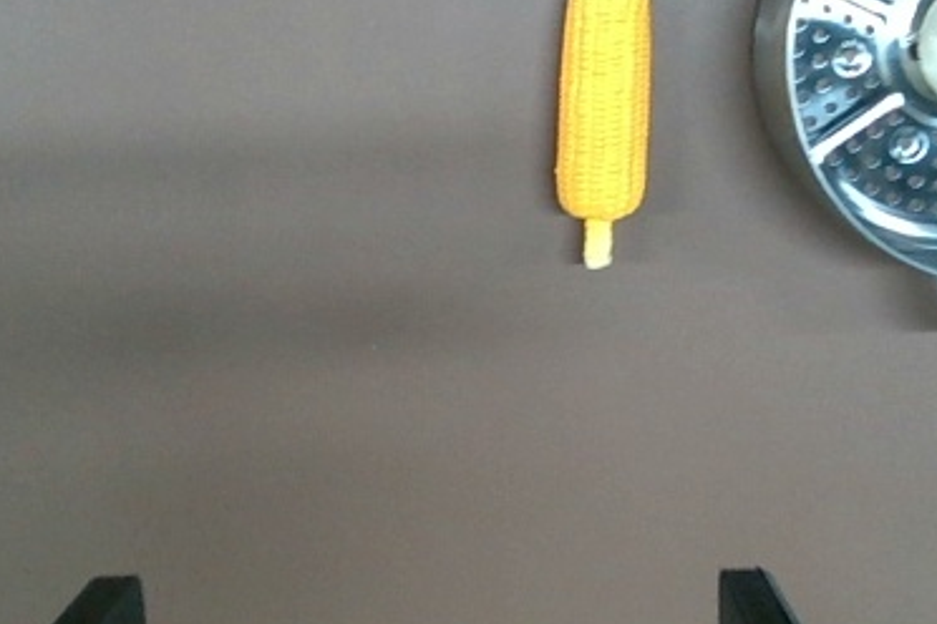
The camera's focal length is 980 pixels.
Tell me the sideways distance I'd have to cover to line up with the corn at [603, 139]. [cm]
6.9 cm right
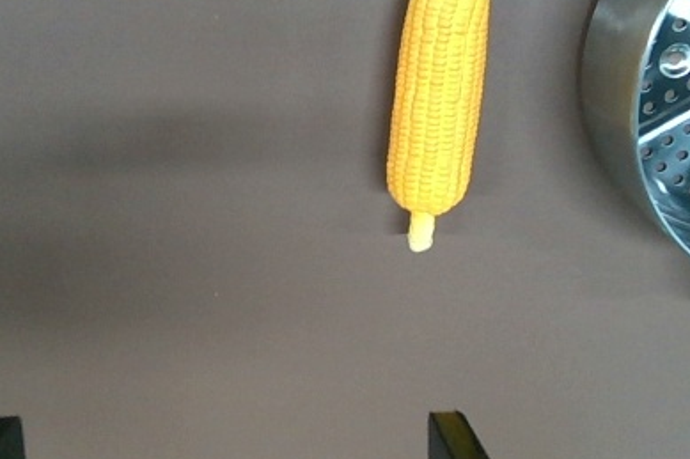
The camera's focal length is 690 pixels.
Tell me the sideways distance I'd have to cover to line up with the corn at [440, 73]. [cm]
10.3 cm right
